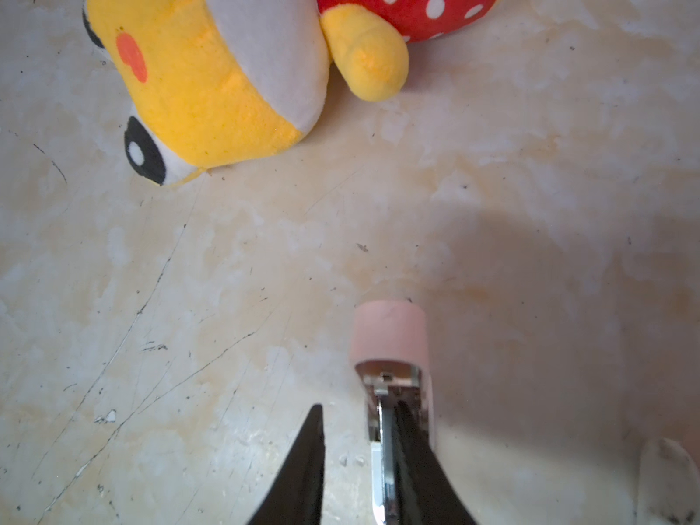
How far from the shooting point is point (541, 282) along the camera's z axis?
131 millimetres

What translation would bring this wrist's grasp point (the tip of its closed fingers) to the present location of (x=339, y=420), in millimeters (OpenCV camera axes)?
(-6, 23, 49)

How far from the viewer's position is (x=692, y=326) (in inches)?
4.60

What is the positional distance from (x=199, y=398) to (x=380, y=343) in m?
0.13

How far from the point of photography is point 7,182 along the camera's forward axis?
216 millimetres

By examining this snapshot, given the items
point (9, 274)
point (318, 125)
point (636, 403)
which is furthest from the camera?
point (9, 274)

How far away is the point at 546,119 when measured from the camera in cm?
13.9

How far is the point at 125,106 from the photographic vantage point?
20.0 cm

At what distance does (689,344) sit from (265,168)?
210 millimetres

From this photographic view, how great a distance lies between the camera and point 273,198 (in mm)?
166

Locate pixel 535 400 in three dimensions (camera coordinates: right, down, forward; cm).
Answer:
(8.0, 5.6, 12.7)

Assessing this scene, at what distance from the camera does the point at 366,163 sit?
0.512 ft

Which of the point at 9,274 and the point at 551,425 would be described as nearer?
the point at 551,425

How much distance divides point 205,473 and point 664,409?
0.692 ft

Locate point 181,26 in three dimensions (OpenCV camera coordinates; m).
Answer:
(-0.057, -0.075, 0.099)

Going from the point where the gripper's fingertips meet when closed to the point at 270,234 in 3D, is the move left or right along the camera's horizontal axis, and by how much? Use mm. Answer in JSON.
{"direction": "left", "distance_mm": 45}

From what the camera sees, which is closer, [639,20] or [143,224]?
[639,20]

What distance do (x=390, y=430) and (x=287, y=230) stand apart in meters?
0.10

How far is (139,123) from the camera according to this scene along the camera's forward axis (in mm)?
133

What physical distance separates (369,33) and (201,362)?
168 millimetres

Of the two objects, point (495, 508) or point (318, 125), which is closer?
point (495, 508)

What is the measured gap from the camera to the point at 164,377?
0.17 m

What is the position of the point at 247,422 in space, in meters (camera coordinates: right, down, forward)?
(-0.053, 0.078, 0.155)

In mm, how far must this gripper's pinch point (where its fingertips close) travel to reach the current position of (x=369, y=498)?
68

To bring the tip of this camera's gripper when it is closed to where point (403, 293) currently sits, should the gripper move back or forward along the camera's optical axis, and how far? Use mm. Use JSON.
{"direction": "forward", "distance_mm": 49}

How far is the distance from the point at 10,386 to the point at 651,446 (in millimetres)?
341

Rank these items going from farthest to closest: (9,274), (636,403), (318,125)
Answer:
(9,274), (318,125), (636,403)
